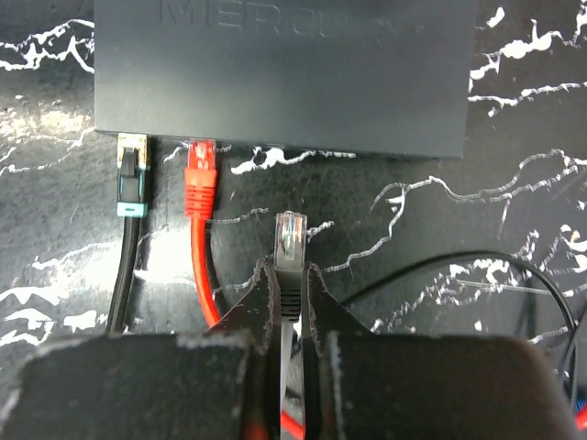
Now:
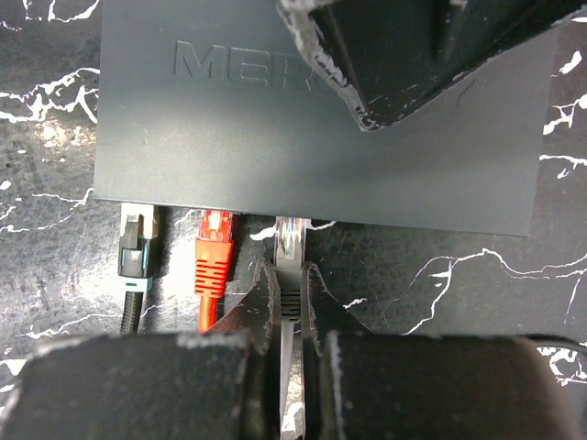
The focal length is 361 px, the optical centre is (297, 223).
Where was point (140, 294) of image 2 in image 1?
[137, 220]
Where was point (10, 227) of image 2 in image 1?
[12, 167]
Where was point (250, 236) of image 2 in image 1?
[231, 169]
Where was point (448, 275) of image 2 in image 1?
[401, 200]
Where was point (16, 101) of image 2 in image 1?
[11, 50]
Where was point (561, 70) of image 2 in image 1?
[488, 23]
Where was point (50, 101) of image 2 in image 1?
[44, 50]
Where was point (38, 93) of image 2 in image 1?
[32, 43]
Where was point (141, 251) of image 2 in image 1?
[137, 179]
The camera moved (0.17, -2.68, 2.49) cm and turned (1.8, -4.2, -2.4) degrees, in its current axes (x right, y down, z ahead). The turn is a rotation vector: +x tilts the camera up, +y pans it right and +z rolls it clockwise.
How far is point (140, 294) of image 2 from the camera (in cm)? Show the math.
Match in image 1: (137, 220)
Lens distortion: small
With the camera's turn undone = (137, 220) rotated by (-1.8, 4.2, 2.4) degrees = (168, 225)
Shift in y = 225 - 294 = -69 px
Pixels from centre = 225 - 223 = 2 px
Depth = (focal length · move down - pixels from centre · move ahead) / shift = (361 · (-2.68) - 2 · 2.49) / (-69) = (-967.48 - 4.98) / (-69) = -972.46 / (-69) = 14.1 cm
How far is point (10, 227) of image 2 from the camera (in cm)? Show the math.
Match in image 1: (12, 167)
Lens distortion: small
With the camera's turn undone = (12, 167) rotated by (-1.8, 4.2, 2.4) degrees = (56, 170)
Shift in y = 170 - 227 = -57 px
Pixels from centre = 170 - 223 = -53 px
Depth = (focal length · move down - pixels from centre · move ahead) / shift = (361 · (-2.68) - (-53) · 2.49) / (-57) = (-967.48 - (-131.97)) / (-57) = -835.51 / (-57) = 14.7 cm
